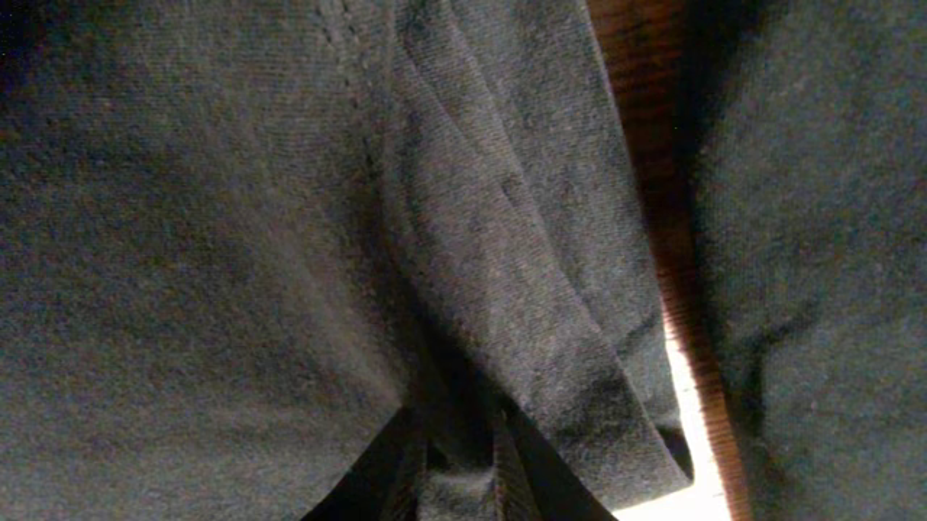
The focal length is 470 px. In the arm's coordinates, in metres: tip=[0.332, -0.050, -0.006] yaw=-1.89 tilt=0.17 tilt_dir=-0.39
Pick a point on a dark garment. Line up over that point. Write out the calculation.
Dark garment: pixel (803, 135)
Where the gripper would land: (458, 431)
Offset right in the image ≈ 0.043 m
Offset up in the image ≈ 0.058 m
Image right, in the arm's axes = (cos(yaw), sin(yaw)) = (cos(-1.89), sin(-1.89)) = (-0.314, -0.949)
Image up, in the arm's axes = (-sin(yaw), cos(yaw)) = (0.949, -0.314)
Move = offset right * image right + offset up * image up = 0.043 * (-0.314, -0.949) + 0.058 * (0.949, -0.314) = (0.042, -0.059) m
Goal = tip + move = (0.332, -0.050) + (0.042, -0.059) = (0.374, -0.109) m
Distance to move = sqrt(0.042^2 + (-0.059)^2) = 0.072 m
Lined up already (within 0.02 m)? 0.072 >= 0.02, so no
